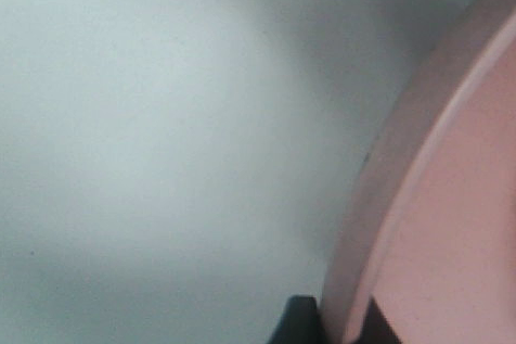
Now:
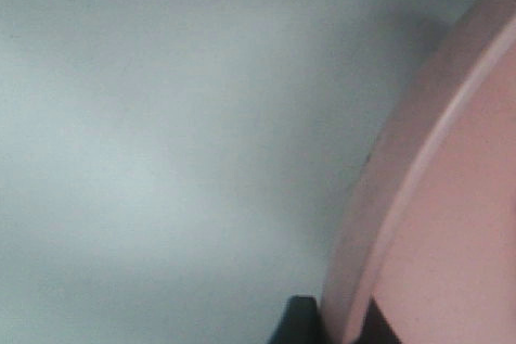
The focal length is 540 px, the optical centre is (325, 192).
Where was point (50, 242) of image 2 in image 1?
[273, 197]
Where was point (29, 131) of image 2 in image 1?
[274, 103]
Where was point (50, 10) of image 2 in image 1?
[305, 2]
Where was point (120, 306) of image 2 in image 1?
[311, 257]
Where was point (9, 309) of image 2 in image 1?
[236, 252]
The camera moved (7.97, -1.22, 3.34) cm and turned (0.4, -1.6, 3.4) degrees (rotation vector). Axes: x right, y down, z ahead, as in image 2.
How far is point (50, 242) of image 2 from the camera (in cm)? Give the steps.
Same point in image 1: (273, 197)
Lens distortion: small
With the camera's turn undone = (273, 197) rotated by (-0.4, 1.6, -3.4) degrees = (289, 203)
Disparity in x = 289 − 50 = 239 px
Pixels from centre = 289 − 325 = -36 px
Depth = (focal length × move right − pixels from centre × move ahead) / disparity = (540 × 7.97 − (-36) × 3.34) / 239 = (4303.8 − (-120.24)) / 239 = 4424.04 / 239 = 18.5 cm
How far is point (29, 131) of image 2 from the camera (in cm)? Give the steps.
Same point in image 1: (274, 103)
Lens distortion: small
With the camera's turn undone = (274, 103) rotated by (-0.4, 1.6, -3.4) degrees = (284, 110)
Disparity in x = 284 − 29 = 255 px
Pixels from centre = 284 − 325 = -41 px
Depth = (focal length × move right − pixels from centre × move ahead) / disparity = (540 × 7.97 − (-41) × 3.34) / 255 = (4303.8 − (-136.94)) / 255 = 4440.74 / 255 = 17.4 cm
